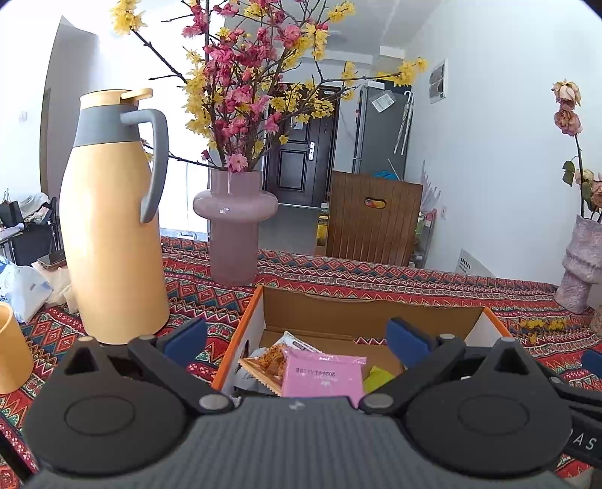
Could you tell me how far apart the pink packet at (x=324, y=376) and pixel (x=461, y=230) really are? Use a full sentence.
The actual distance between the pink packet at (x=324, y=376) and pixel (x=461, y=230) is close to 63.4 inches.

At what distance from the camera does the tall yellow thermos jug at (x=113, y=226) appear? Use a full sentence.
The distance from the camera to the tall yellow thermos jug at (x=113, y=226) comes out to 10.2 inches.

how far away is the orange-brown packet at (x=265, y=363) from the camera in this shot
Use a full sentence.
The distance between the lens and the orange-brown packet at (x=265, y=363) is 9.0 inches.

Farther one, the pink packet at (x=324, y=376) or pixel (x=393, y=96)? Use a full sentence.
Between the pink packet at (x=324, y=376) and pixel (x=393, y=96), the more distant from the lens is pixel (x=393, y=96).

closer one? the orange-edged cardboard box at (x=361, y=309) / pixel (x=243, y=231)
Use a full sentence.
Looking at the orange-edged cardboard box at (x=361, y=309) and pixel (x=243, y=231), the camera sits closer to the orange-edged cardboard box at (x=361, y=309).

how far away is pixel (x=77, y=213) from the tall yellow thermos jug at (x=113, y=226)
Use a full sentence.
Measured point to point, the tall yellow thermos jug at (x=113, y=226) and pixel (x=77, y=213) are 2.0 inches apart.

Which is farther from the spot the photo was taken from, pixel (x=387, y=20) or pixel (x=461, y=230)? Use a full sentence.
Given pixel (x=387, y=20) and pixel (x=461, y=230), the farther one from the lens is pixel (x=387, y=20).

